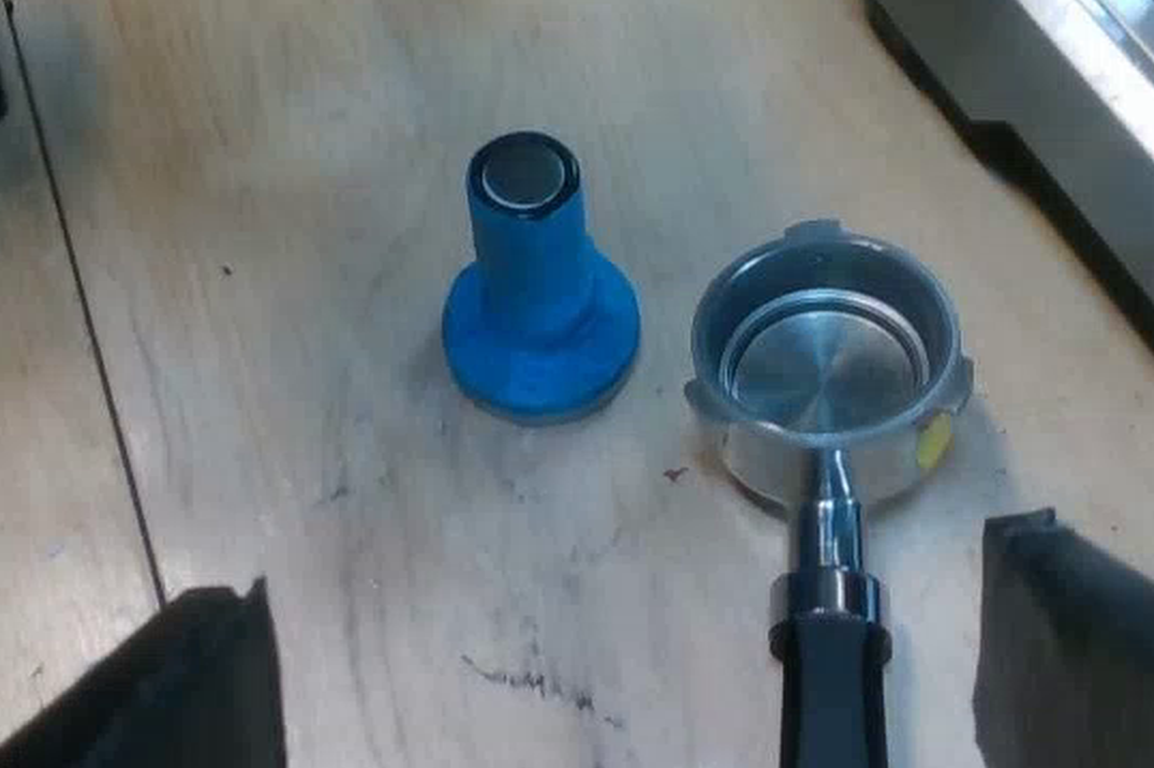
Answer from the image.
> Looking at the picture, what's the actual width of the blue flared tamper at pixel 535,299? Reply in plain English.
Edge to edge, the blue flared tamper at pixel 535,299 spans 43 mm.
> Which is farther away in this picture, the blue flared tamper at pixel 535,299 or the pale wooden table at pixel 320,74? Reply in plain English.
In this photo, of the blue flared tamper at pixel 535,299 and the pale wooden table at pixel 320,74, the more distant one is the pale wooden table.
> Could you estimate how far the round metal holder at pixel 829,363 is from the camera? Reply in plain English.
The range from the camera to the round metal holder at pixel 829,363 is 312 mm.
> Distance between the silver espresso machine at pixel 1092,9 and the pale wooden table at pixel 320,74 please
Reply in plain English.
A straight line from the silver espresso machine at pixel 1092,9 to the pale wooden table at pixel 320,74 would be 215 mm long.
